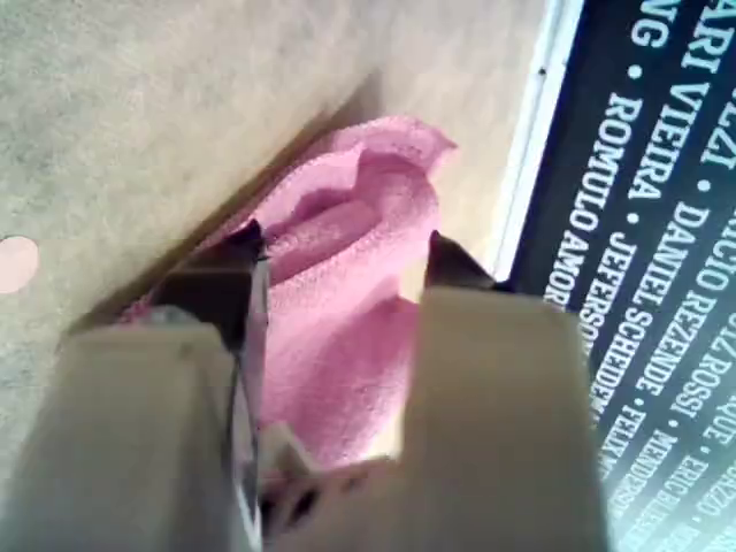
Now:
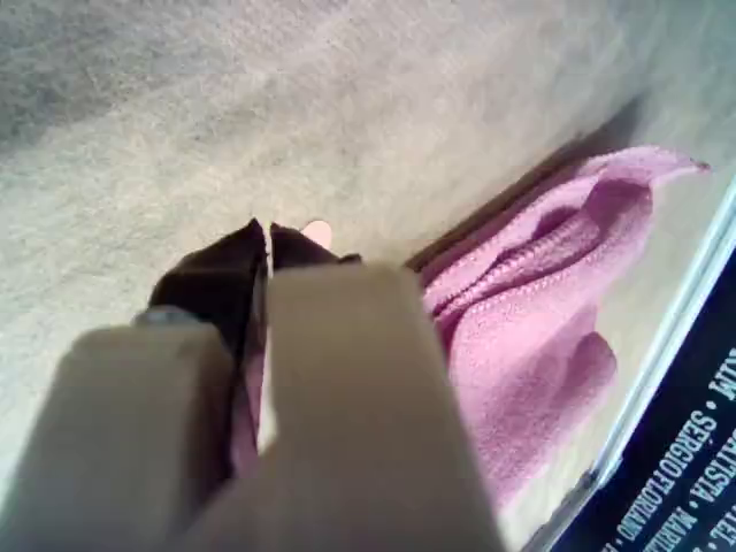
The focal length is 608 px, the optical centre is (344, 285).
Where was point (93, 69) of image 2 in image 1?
out of view
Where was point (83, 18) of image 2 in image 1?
out of view
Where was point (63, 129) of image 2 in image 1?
out of view
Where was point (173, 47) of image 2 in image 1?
out of view
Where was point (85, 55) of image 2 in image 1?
out of view
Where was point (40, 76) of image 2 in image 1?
out of view
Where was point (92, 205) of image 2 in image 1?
out of view
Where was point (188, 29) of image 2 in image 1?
out of view
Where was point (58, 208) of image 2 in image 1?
out of view
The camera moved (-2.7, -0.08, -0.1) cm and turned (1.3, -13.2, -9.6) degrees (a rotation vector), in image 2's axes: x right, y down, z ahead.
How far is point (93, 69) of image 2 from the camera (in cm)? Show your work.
In image 1: out of view, so can't triangulate
Estimated depth ≈ 7.7 cm
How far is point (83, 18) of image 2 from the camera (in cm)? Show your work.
In image 1: out of view, so can't triangulate
Estimated depth ≈ 7.3 cm
